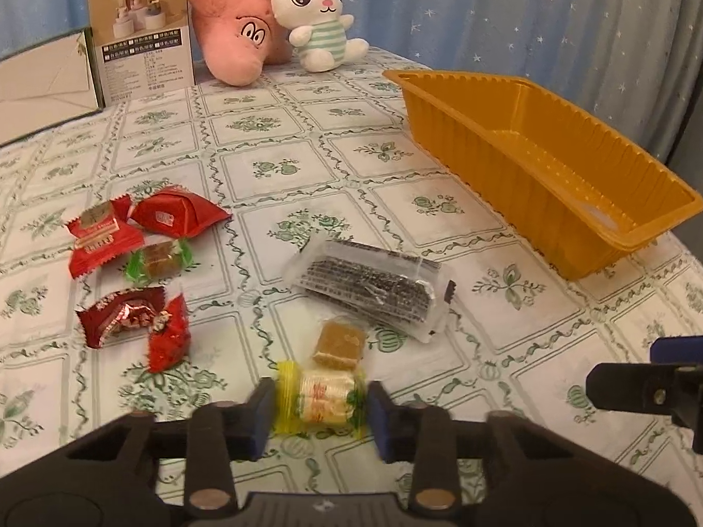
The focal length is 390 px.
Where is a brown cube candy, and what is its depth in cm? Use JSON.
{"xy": [339, 344], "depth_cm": 17.4}
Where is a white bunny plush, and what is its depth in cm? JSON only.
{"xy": [318, 20], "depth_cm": 43.2}
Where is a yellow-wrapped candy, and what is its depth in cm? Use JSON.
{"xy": [323, 403], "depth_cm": 14.3}
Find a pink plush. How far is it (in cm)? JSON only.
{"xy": [235, 36], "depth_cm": 42.1}
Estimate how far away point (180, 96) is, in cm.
42.9
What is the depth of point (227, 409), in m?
0.10
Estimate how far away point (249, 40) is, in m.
0.43
